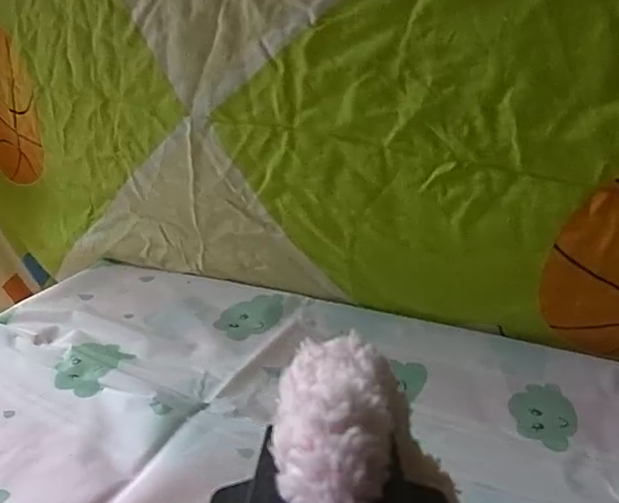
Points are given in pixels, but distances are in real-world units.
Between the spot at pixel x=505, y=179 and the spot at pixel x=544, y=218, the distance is 0.033 meters.
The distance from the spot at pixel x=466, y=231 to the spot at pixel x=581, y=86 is 0.115 meters.
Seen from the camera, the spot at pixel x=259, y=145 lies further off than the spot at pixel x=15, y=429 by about 0.107 meters.
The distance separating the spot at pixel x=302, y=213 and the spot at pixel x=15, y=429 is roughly 0.227 meters.
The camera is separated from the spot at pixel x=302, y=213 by 0.362 meters.
